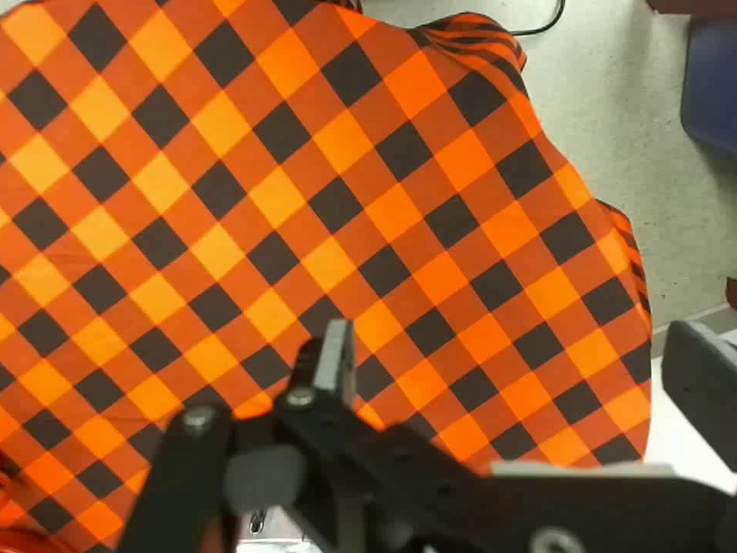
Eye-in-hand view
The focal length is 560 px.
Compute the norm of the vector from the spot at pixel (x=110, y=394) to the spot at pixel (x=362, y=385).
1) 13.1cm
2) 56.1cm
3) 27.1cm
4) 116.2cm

3

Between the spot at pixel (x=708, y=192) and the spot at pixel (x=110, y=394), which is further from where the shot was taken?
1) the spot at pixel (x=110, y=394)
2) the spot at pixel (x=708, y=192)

2

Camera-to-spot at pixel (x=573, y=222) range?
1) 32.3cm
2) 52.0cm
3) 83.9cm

2

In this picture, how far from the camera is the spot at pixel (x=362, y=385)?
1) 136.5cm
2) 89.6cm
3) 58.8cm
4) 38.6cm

3

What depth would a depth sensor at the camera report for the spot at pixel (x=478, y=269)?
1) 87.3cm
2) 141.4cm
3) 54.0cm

3

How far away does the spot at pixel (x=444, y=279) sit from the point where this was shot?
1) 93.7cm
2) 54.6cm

2

